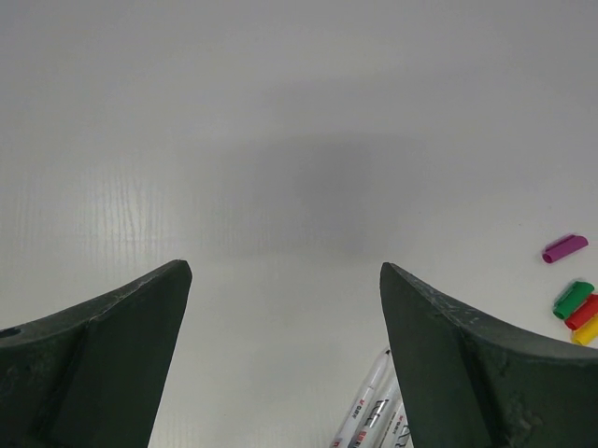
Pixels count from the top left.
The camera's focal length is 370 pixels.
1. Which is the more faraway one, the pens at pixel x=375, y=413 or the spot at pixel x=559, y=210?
The spot at pixel x=559, y=210.
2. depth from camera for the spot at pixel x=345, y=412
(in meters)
0.283m.
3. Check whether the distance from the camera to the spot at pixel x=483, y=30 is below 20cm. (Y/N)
N.
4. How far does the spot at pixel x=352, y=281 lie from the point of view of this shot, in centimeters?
30.9cm.
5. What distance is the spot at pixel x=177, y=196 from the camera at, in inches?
12.2in.
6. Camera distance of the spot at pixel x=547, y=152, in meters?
0.358m.
